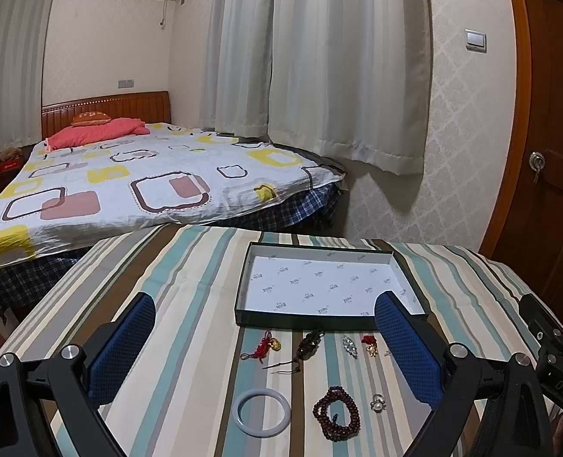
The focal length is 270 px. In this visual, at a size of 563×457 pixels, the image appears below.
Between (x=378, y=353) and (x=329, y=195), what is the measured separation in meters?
0.916

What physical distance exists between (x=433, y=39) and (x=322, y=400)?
3.924 ft

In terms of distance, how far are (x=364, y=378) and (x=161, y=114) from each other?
2.874 metres

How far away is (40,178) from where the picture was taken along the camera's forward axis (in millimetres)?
779

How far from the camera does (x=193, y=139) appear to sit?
160.3 centimetres

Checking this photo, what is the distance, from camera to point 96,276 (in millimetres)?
447

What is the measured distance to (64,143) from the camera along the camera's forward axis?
4.827 feet

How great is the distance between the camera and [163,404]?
0.253 m

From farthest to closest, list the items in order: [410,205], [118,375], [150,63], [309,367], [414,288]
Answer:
[150,63] → [410,205] → [414,288] → [309,367] → [118,375]

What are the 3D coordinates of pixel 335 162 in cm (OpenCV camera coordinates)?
(26.5, -32.3, 126.0)

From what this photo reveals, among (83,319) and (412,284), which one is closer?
(83,319)

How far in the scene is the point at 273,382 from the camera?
31.3cm

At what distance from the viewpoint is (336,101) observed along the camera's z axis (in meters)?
1.047

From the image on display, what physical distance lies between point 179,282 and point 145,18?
9.521 feet

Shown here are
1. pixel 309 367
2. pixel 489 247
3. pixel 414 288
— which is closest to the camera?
pixel 309 367

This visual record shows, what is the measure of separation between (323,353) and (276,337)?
7.6 cm

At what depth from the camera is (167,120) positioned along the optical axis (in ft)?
8.171

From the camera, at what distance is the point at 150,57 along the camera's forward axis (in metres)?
2.120

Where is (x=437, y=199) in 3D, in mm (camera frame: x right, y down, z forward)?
(642, -115, 960)

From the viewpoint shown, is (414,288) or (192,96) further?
(192,96)

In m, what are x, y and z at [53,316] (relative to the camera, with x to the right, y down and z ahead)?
(-0.401, 0.162, 0.326)

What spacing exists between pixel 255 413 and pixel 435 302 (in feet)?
1.332
